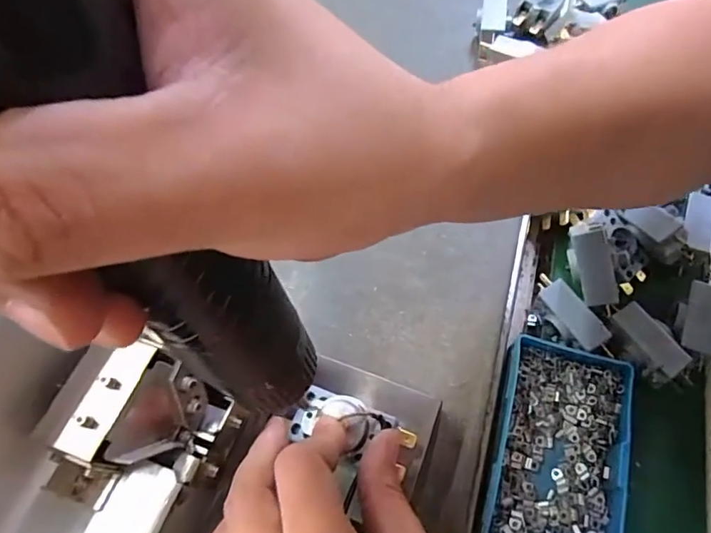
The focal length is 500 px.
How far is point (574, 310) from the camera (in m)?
0.311
